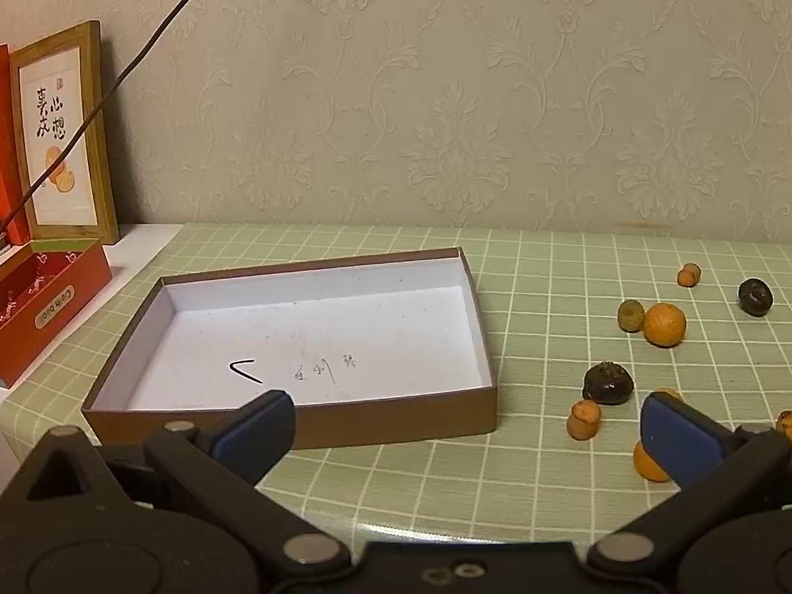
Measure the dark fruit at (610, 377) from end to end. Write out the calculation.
Physical span ~ 3.4 cm
Edges: (605, 404), (613, 362)
Span in pixels = sqrt((613 - 605)**2 + (404 - 362)**2) = 43 px
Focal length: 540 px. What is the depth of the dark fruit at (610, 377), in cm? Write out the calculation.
Depth = focal length * physical span / span in pixels = 540 * 3.4 / 43 = 42.7 cm
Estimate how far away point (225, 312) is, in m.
0.52
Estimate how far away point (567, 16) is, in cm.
55.5
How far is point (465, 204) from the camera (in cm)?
68.7
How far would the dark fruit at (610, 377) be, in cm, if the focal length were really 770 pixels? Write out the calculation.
Depth = focal length * physical span / span in pixels = 770 * 3.4 / 43 = 60.9 cm
